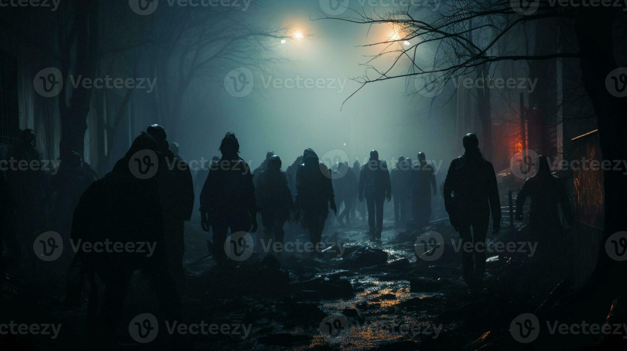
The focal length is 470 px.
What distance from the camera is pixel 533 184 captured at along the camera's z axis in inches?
306

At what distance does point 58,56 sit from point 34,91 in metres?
1.54

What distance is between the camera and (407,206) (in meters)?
18.8

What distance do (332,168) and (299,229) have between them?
8.22 meters

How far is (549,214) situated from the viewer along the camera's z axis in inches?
298

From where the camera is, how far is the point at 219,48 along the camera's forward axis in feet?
124

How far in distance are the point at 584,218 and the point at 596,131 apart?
4.15ft

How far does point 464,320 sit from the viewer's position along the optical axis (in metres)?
4.56

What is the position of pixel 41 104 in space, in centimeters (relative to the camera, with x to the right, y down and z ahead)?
(-782, -204, 1354)

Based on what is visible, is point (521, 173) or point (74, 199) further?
point (521, 173)

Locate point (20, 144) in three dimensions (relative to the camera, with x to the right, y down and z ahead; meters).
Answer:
(-5.43, -0.58, 8.73)

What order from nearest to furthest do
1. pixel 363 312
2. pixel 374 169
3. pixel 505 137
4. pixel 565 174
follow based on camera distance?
pixel 363 312 → pixel 565 174 → pixel 374 169 → pixel 505 137

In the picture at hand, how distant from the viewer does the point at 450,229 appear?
12773 mm

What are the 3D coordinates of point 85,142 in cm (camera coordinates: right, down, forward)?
(-889, -131, 1833)

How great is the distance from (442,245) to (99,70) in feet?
47.9

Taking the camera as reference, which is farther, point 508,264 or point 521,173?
point 521,173

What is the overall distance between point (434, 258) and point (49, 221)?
7528mm

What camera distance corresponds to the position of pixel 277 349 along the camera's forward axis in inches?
169

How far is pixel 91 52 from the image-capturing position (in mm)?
11070

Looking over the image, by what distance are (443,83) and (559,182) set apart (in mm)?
3447

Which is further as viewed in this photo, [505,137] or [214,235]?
[505,137]

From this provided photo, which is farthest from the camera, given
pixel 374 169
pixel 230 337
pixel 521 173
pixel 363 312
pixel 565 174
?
pixel 521 173

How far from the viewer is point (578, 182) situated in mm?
5855
